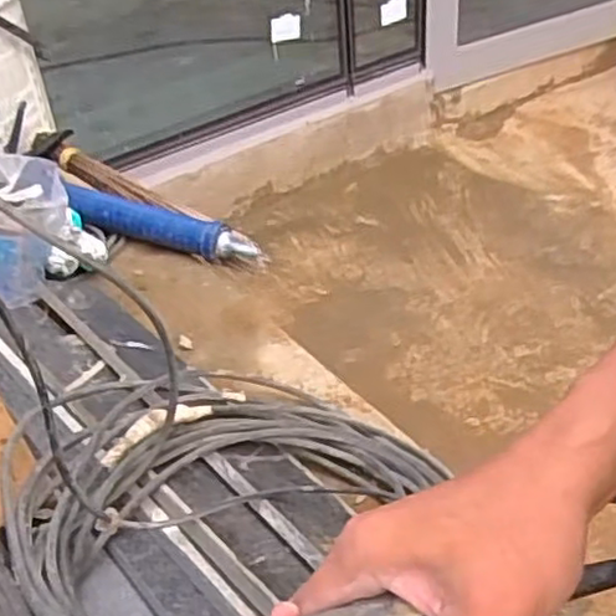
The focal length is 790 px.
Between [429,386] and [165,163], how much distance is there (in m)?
1.072

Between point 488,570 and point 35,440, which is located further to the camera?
point 35,440

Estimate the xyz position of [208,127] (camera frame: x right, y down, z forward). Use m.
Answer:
(-0.289, -0.510, 2.423)

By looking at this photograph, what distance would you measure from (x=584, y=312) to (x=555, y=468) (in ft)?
6.262

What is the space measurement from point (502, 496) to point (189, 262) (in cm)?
104.4

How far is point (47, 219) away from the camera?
3.614 feet

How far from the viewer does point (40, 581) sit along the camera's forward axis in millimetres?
611

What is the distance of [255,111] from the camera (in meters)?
2.482

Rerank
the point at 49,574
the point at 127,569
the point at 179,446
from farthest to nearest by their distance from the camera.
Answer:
the point at 179,446, the point at 127,569, the point at 49,574

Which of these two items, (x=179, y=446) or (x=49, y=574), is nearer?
(x=49, y=574)

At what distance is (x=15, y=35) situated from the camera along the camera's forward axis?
1443mm

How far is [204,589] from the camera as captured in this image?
0.719m

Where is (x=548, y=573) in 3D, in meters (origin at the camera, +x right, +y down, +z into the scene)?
(0.085, 0.093, 0.264)

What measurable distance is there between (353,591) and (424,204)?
241.4 centimetres

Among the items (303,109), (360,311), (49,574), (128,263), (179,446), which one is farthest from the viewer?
(303,109)

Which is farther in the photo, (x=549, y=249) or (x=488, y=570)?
(x=549, y=249)

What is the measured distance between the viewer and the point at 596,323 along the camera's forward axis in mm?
2052

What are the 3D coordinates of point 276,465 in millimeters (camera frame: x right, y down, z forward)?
(-35, 175, 861)

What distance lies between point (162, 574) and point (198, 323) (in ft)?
1.545

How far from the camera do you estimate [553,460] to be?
0.959 ft

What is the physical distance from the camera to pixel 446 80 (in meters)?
2.841

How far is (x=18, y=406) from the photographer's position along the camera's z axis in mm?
965

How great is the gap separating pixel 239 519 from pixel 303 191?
6.595 ft
